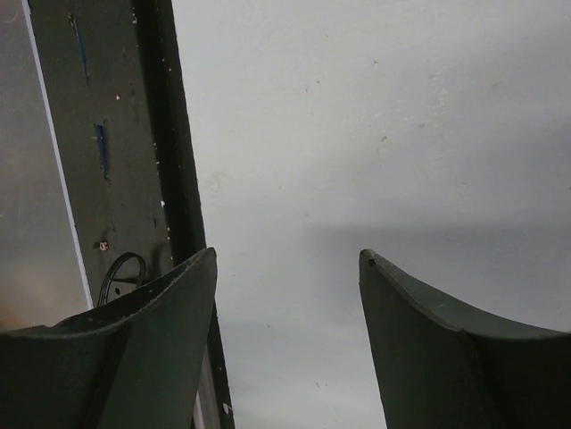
Tell me the distance between the camera and the spot at (x=167, y=215). Use cm. Round it. Answer in a sentence. Answer: It's 27 cm away.
What depth does the camera see the spot at (x=492, y=239) at in cm? Round it. Answer in a sentence. Answer: The depth is 17 cm.
What's the depth to the spot at (x=384, y=210) in cm? Round it. Tell me briefly. Answer: About 20 cm.
